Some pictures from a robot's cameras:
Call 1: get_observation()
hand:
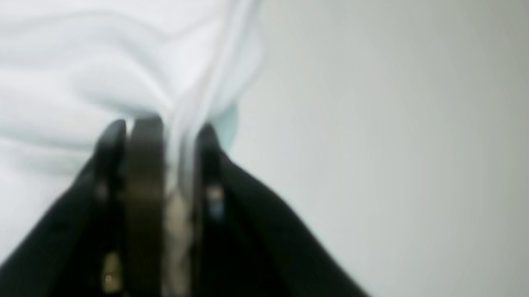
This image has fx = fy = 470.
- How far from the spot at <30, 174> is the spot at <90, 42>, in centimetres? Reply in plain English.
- Somewhere around 4.1 cm.
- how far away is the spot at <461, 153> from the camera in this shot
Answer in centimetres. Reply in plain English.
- I'd say 16.5 cm.
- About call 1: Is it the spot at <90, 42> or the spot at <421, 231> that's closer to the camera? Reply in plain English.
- Going with the spot at <90, 42>.
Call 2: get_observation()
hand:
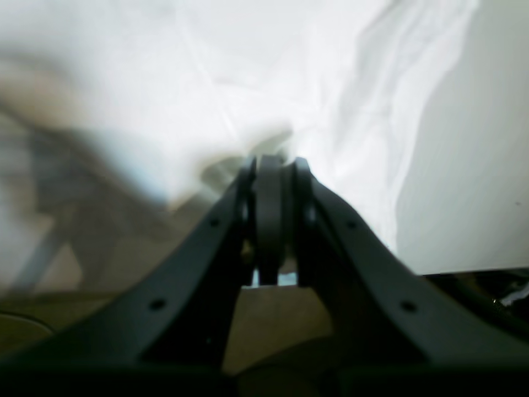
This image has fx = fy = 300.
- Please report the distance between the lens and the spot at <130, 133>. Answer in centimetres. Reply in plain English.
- It's about 14.3 cm away.
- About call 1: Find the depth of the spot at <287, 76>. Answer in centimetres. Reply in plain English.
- Roughly 15.9 cm from the viewpoint.
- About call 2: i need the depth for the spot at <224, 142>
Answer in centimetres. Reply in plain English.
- Somewhere near 15.8 cm.
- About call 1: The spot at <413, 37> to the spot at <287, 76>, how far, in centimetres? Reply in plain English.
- I get 4.4 cm.
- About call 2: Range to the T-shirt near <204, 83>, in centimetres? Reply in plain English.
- It's 14.5 cm away.
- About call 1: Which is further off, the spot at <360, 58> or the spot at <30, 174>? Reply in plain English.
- That's the spot at <360, 58>.
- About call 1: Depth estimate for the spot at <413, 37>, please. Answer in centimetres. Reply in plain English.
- Approximately 17.1 cm.
